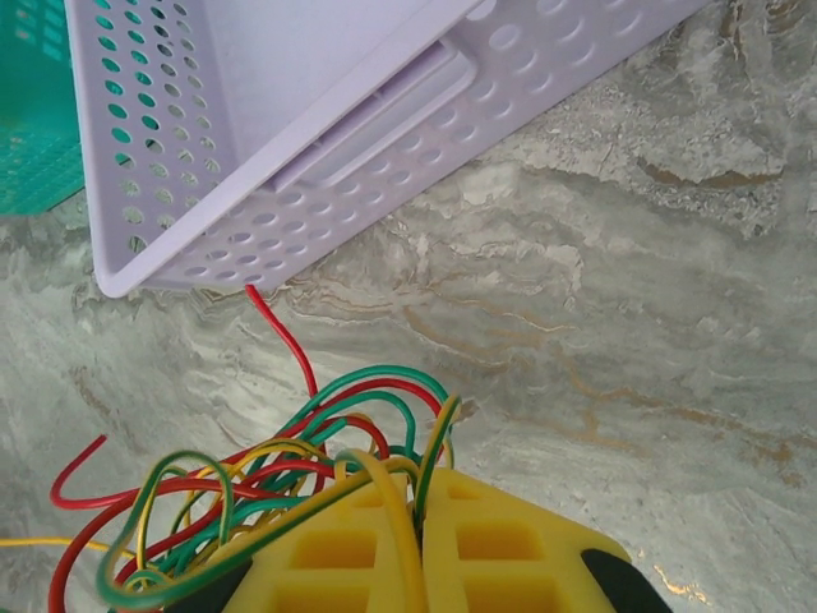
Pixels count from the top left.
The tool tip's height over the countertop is 3.7 inches.
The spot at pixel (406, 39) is 3.2 inches above the countertop.
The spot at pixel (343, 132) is 2.8 inches above the countertop.
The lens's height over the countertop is 6.9 inches.
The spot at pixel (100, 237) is 3.2 inches above the countertop.
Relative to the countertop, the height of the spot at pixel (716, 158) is 0.0 inches.
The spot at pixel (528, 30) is 2.0 inches above the countertop.
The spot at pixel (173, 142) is 1.6 inches above the countertop.
